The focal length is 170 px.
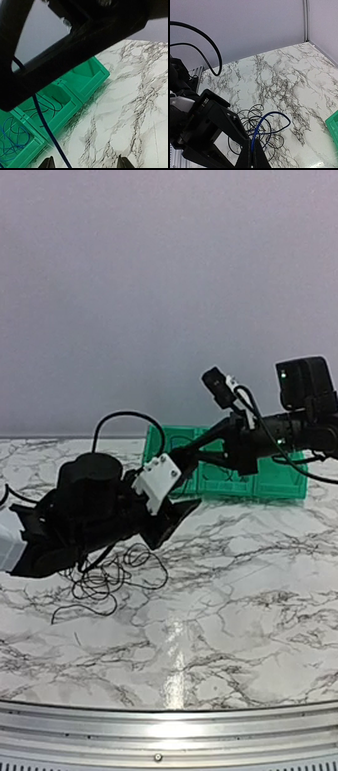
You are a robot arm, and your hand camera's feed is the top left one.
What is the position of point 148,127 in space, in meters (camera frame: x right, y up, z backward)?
(0.132, -0.090, -0.320)

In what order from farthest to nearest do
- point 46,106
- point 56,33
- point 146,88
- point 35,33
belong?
point 56,33 > point 35,33 > point 46,106 > point 146,88

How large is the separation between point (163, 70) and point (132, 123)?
0.19 m

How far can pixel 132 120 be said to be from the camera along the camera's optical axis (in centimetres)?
34.9

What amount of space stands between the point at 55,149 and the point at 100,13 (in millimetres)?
343

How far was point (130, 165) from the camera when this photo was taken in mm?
80

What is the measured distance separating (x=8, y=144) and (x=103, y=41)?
1.408 ft

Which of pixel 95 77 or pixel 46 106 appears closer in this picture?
pixel 95 77

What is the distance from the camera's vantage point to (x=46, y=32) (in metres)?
0.60

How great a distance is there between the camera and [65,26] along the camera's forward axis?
66.6 cm

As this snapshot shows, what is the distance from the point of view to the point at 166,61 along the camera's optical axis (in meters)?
0.45

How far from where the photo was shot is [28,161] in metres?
0.32

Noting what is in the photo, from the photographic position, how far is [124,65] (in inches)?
19.85

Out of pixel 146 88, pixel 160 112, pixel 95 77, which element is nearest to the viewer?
pixel 160 112

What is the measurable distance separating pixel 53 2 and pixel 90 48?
36 millimetres

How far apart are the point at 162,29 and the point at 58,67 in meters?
0.60

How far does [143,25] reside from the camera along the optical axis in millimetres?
75

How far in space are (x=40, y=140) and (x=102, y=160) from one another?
134 mm

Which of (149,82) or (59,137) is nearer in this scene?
(59,137)

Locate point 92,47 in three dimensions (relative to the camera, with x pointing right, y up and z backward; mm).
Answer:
(4, 16, -71)

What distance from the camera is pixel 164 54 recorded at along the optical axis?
48.3cm

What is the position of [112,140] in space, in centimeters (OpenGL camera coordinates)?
(5.8, -11.5, -32.9)

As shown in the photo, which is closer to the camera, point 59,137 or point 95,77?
point 59,137
